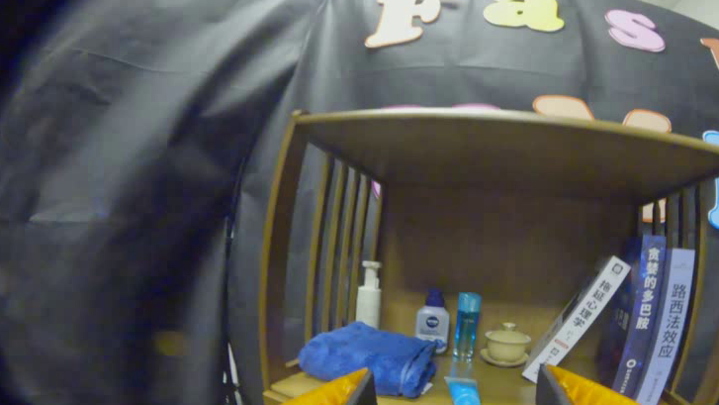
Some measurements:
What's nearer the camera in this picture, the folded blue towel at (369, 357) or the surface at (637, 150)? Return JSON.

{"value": "surface at (637, 150)"}

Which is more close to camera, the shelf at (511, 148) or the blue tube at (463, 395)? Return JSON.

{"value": "blue tube"}

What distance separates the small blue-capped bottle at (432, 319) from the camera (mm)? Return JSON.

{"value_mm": 528}

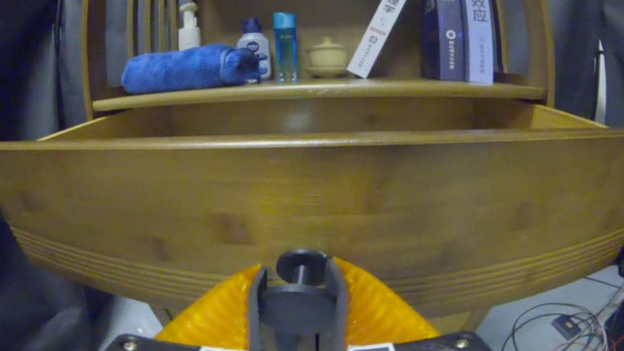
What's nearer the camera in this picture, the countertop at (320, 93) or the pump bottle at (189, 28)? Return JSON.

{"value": "countertop"}

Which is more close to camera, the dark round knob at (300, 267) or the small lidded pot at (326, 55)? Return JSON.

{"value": "dark round knob"}

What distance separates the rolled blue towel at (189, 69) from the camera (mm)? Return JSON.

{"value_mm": 333}

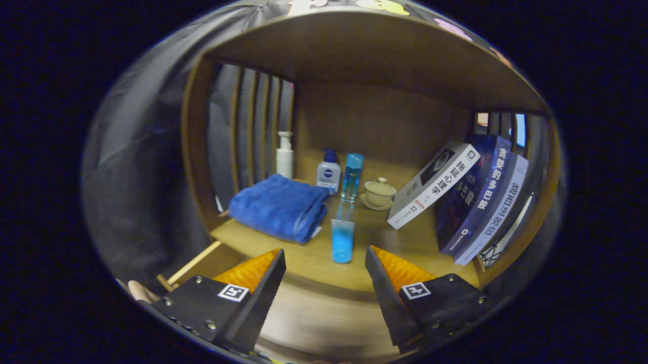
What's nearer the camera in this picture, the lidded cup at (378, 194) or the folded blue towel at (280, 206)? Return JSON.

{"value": "folded blue towel"}

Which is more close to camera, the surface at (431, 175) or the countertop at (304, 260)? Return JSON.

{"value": "countertop at (304, 260)"}

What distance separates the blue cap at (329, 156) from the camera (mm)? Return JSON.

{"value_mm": 407}

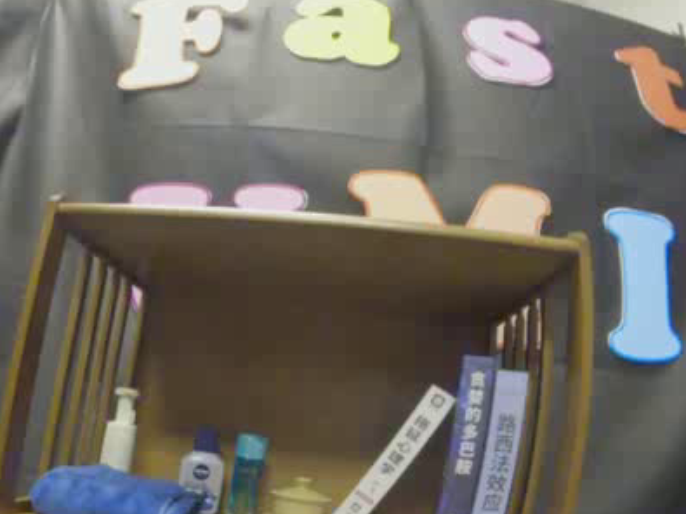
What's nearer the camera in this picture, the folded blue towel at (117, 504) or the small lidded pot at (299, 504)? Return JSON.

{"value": "folded blue towel"}

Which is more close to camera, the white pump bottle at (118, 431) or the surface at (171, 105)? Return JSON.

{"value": "white pump bottle at (118, 431)"}

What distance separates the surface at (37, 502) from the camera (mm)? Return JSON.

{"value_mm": 473}

